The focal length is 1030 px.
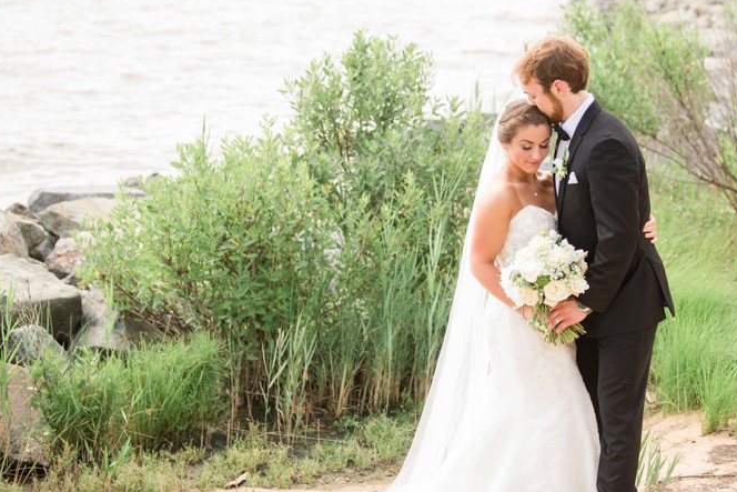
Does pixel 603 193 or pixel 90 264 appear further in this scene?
pixel 90 264

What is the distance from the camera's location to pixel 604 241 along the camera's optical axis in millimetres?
4154

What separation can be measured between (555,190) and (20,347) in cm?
396

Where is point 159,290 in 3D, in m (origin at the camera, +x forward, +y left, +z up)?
(6.90, 1.38, -0.29)

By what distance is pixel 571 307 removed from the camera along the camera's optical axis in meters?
4.26

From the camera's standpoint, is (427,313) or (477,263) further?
(427,313)

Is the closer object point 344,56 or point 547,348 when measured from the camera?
point 547,348

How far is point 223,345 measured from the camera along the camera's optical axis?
22.5 feet

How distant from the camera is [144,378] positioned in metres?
6.45

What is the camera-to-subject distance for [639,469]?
535cm

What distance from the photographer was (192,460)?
6.35m

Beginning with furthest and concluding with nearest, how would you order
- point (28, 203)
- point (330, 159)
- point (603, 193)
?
point (28, 203)
point (330, 159)
point (603, 193)

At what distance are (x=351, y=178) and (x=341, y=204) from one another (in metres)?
0.25

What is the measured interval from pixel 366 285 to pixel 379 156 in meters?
0.97

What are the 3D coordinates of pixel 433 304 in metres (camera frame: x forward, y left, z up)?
(6.93, -0.44, -0.39)

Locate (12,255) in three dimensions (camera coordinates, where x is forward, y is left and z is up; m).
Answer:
(8.35, 2.81, -0.08)

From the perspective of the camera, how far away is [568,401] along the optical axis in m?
4.52

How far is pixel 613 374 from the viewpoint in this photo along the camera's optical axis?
4295 millimetres

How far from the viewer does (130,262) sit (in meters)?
6.99

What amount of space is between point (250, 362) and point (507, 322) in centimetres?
279

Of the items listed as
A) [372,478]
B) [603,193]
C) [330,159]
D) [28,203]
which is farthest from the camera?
[28,203]

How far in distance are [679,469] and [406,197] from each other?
266cm

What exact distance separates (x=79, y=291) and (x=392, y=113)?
8.77 feet
